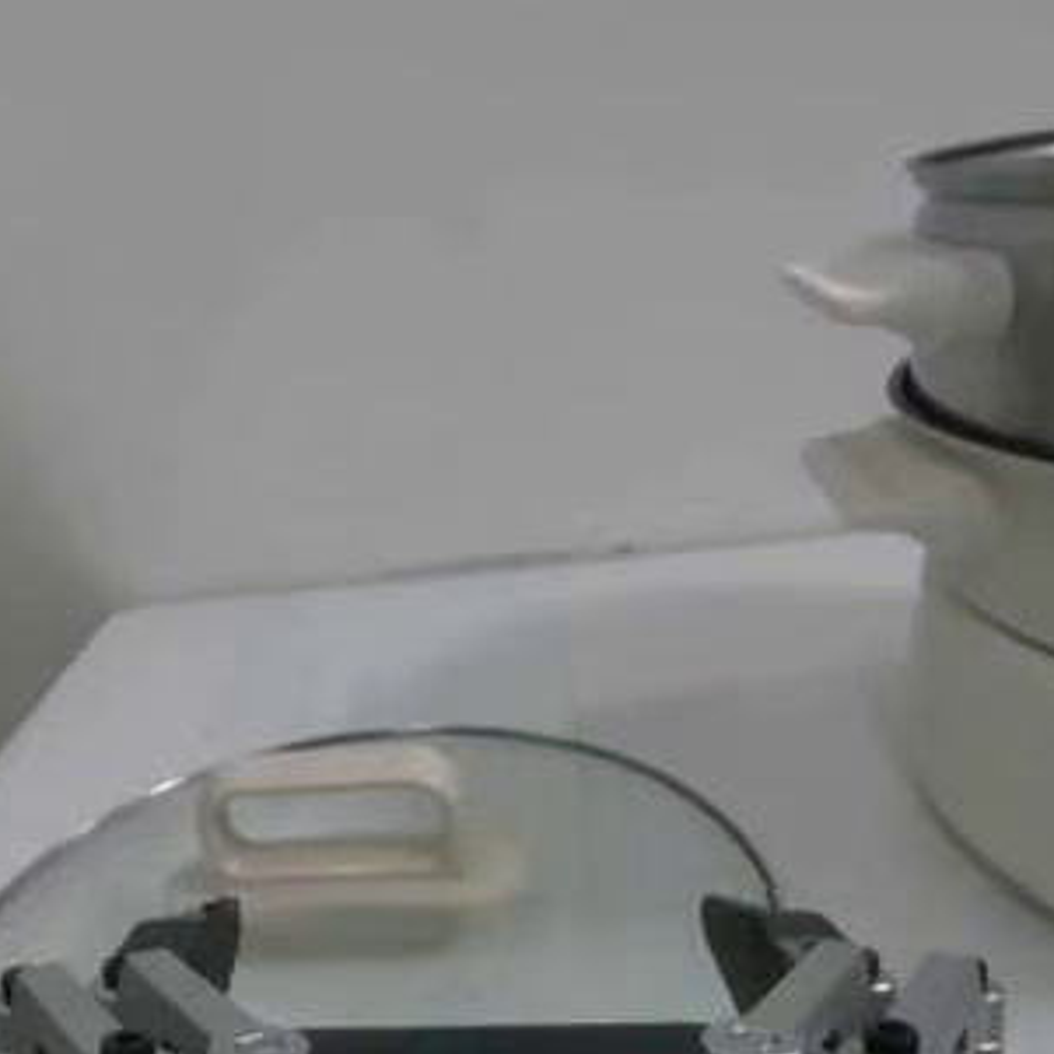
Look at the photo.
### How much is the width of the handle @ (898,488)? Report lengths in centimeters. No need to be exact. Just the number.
3

